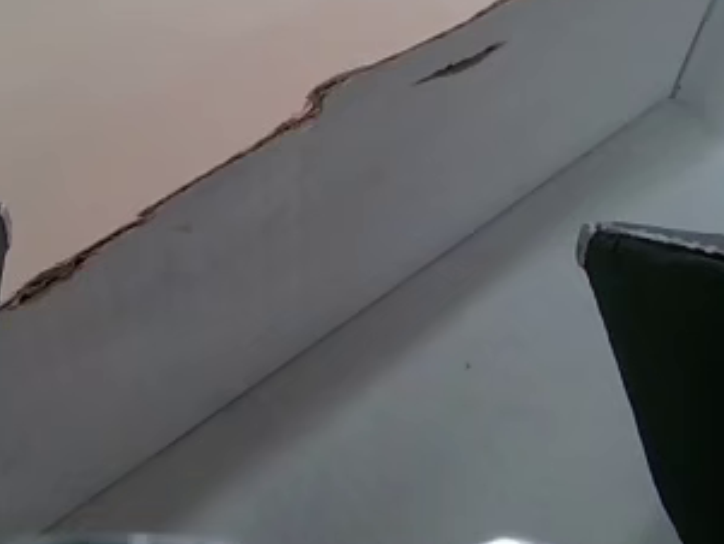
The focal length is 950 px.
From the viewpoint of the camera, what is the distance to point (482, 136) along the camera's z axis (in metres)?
0.166

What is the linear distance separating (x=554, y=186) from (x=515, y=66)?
0.150 feet

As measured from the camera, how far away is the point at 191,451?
166mm

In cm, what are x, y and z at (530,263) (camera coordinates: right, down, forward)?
(3.2, -0.2, 18.6)

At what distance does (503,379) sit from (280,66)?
0.273 ft

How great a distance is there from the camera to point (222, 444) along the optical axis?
6.56 inches

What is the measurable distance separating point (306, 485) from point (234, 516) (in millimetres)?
13

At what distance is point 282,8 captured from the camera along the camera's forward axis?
0.214 m

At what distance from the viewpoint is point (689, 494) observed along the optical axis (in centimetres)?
9.0

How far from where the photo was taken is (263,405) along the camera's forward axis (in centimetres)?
17.1

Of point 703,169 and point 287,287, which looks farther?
point 703,169

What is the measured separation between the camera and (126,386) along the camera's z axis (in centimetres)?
13.6

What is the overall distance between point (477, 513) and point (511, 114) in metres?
0.067

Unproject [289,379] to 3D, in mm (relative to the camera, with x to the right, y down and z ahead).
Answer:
(-13, 19, 173)

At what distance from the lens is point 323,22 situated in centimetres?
21.2

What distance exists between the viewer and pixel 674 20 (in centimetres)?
18.6

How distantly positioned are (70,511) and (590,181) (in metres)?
0.119

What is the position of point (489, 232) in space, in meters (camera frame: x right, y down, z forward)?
(0.025, -0.008, 0.191)

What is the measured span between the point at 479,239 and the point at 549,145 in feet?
0.074
